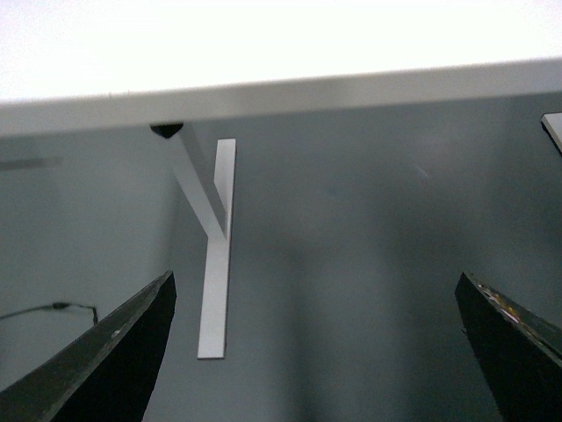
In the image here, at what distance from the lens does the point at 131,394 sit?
0.256ft

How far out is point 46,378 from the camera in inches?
2.45

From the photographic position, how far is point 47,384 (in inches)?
2.40

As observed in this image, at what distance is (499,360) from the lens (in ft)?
0.27

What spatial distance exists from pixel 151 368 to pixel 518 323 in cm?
8.6

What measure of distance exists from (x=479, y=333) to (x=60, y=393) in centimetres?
9.3

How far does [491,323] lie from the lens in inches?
3.30

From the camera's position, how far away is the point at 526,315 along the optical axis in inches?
3.09

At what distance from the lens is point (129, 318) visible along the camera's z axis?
0.08m

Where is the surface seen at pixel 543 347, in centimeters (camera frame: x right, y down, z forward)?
(5.3, 2.6, 7.0)

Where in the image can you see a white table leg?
(212, 247)

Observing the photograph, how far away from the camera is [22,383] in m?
0.06

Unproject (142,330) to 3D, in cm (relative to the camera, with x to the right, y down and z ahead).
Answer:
(-3.2, 2.6, 8.1)
